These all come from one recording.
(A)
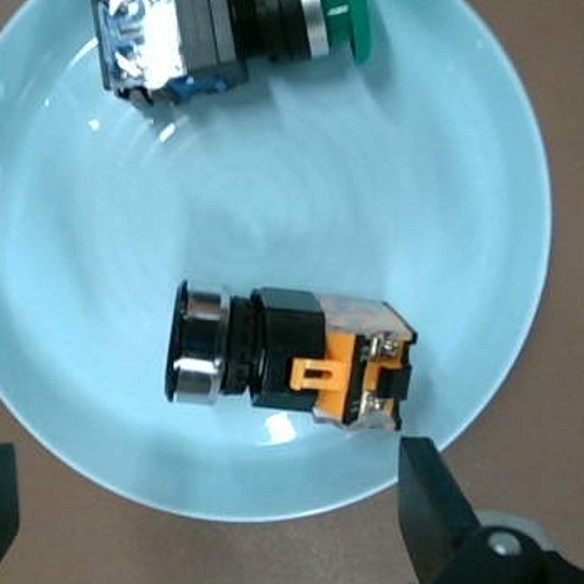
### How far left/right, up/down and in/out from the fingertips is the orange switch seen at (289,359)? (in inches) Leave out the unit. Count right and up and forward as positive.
0.8, 0.9, 0.4

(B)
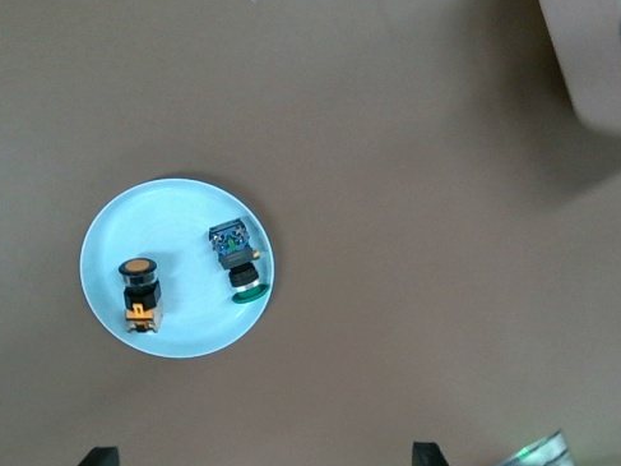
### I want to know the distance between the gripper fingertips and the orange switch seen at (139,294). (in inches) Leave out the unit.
13.1

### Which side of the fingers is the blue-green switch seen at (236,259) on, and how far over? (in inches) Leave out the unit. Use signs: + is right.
-2.0

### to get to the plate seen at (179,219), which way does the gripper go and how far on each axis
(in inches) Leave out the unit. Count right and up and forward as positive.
-4.2, 3.2, 12.8

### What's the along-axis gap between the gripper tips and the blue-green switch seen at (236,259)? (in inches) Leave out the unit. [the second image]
12.4

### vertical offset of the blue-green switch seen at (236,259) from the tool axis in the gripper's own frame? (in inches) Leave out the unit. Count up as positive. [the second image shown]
1.7

